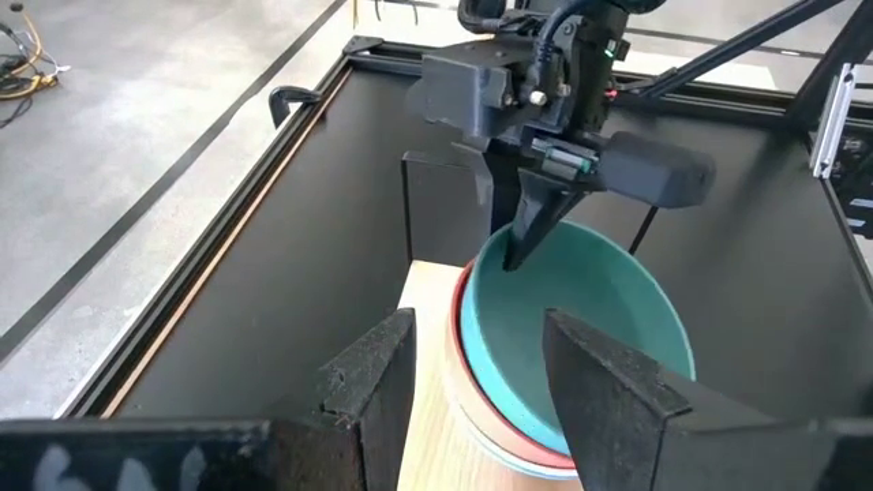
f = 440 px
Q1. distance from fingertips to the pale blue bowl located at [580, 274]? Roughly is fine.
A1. 20 centimeters

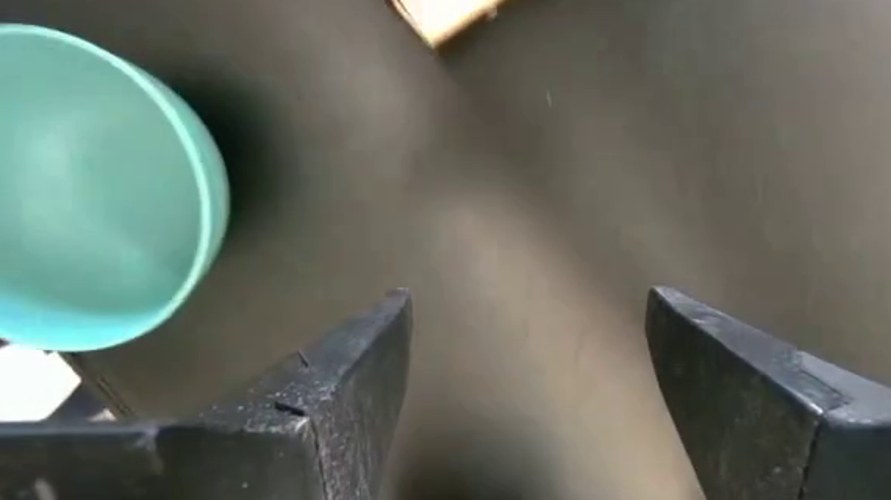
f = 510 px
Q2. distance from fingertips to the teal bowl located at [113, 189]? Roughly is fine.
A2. 29 centimeters

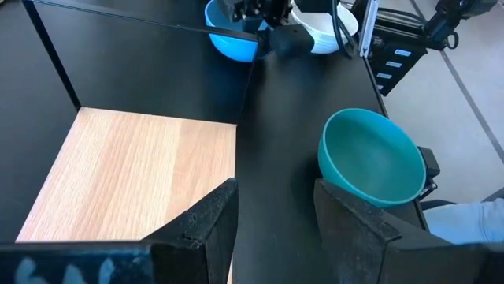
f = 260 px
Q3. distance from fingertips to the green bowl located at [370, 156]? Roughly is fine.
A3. 34 centimeters

